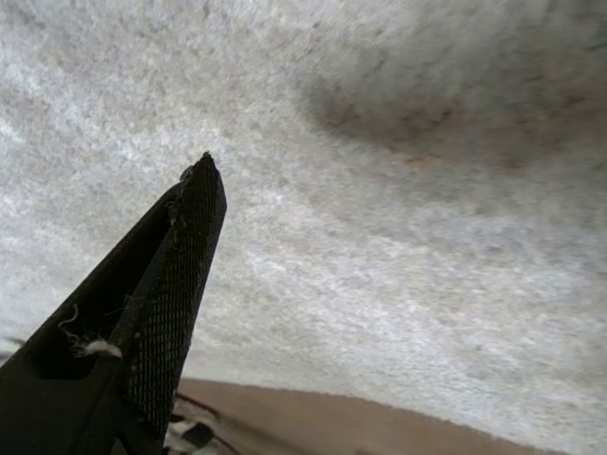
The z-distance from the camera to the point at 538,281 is eighteen centimetres.
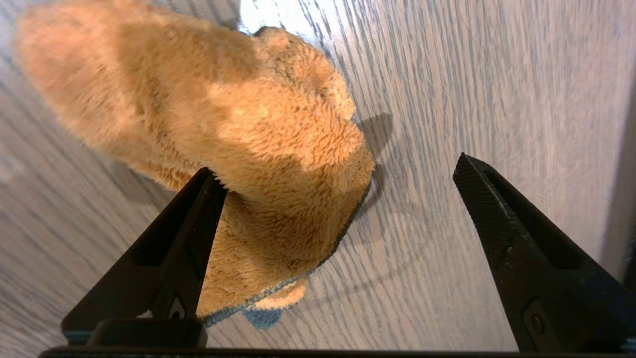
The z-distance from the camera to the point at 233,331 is twenty centimetres.
